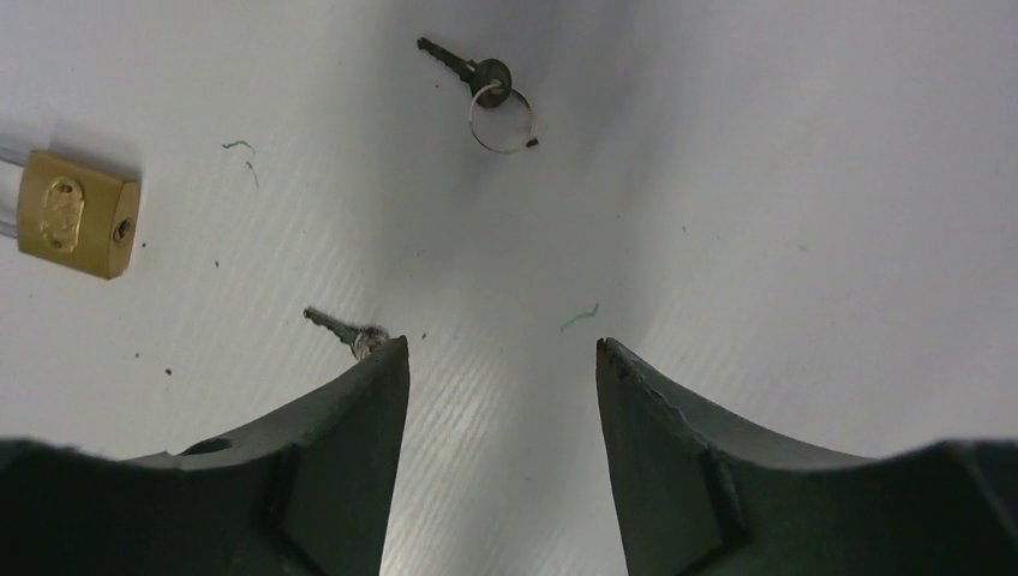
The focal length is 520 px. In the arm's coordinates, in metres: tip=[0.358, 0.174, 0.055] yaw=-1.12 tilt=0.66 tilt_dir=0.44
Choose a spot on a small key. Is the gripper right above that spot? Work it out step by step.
Small key: pixel (481, 72)
Where the gripper would land: (500, 306)
Offset right in the image ≈ -0.006 m
Offset up in the image ≈ 0.081 m
Image right, in the arm's axes = (cos(yaw), sin(yaw)) = (cos(-1.12), sin(-1.12)) = (0.436, -0.900)
Image up, in the arm's axes = (-sin(yaw), cos(yaw)) = (0.900, 0.436)
Move = offset right × image right + offset up × image up = -0.006 × (0.436, -0.900) + 0.081 × (0.900, 0.436) = (0.070, 0.041) m
New position = tip + move = (0.358, 0.174) + (0.070, 0.041) = (0.428, 0.215) m
Length of the move = √(0.070² + 0.041²) = 0.081 m
Lined up (within 0.02 m)? 0.081 ≥ 0.02, so no
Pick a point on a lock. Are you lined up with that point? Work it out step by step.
Lock: pixel (76, 198)
Where the gripper would land: (500, 306)
Offset right in the image ≈ -0.143 m
Offset up in the image ≈ 0.040 m
Image right, in the arm's axes = (cos(yaw), sin(yaw)) = (cos(-1.12), sin(-1.12)) = (0.436, -0.900)
Image up, in the arm's axes = (-sin(yaw), cos(yaw)) = (0.900, 0.436)
Move = offset right × image right + offset up × image up = -0.143 × (0.436, -0.900) + 0.040 × (0.900, 0.436) = (-0.026, 0.146) m
New position = tip + move = (0.358, 0.174) + (-0.026, 0.146) = (0.332, 0.320) m
Length of the move = √((-0.026)² + 0.146²) = 0.148 m
Lined up (within 0.02 m)? 0.148 ≥ 0.02, so no
